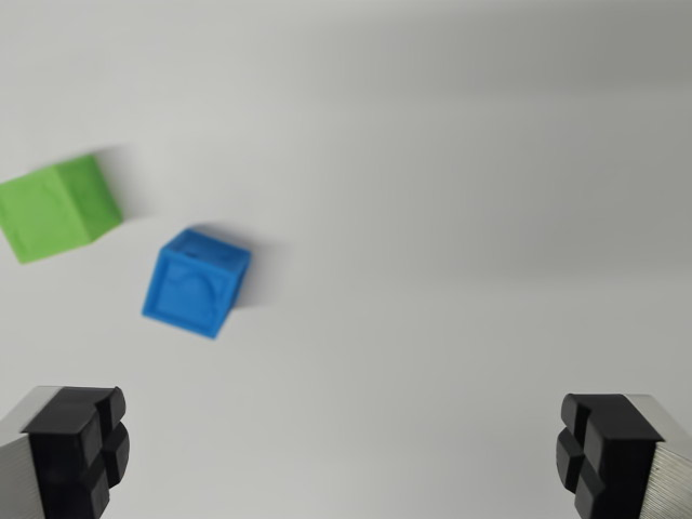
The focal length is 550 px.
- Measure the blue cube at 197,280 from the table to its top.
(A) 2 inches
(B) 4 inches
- (A) 2 inches
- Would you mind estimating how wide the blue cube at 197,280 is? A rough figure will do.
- 2 inches
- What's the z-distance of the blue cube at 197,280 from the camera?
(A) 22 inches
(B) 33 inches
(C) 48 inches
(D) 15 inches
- (D) 15 inches
